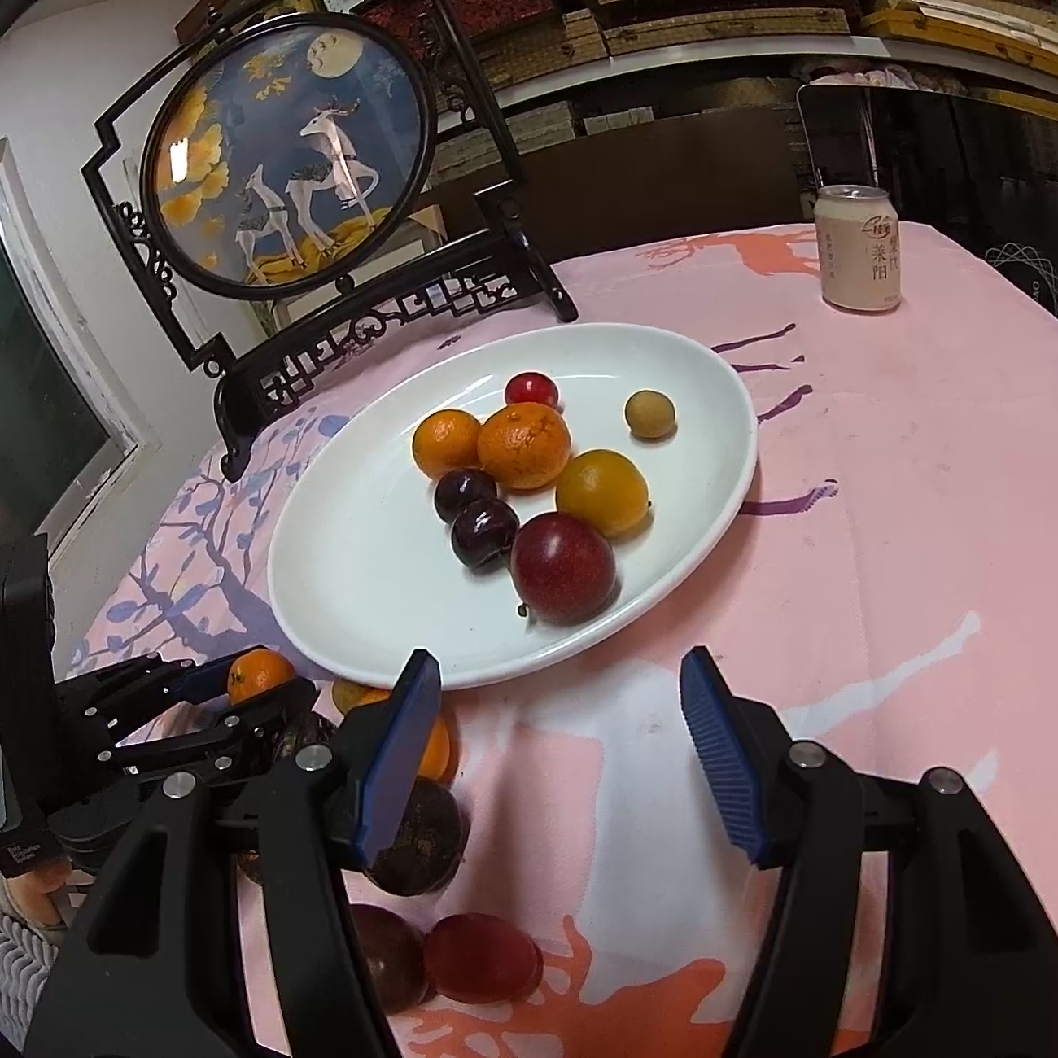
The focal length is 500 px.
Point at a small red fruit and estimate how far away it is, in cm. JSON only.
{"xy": [531, 387], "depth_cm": 27.4}
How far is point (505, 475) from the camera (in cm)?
23.5
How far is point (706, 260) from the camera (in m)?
0.425
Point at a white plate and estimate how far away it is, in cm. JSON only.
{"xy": [369, 582], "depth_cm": 23.8}
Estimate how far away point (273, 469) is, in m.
0.403
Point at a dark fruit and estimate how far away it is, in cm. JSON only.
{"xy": [563, 563], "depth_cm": 16.7}
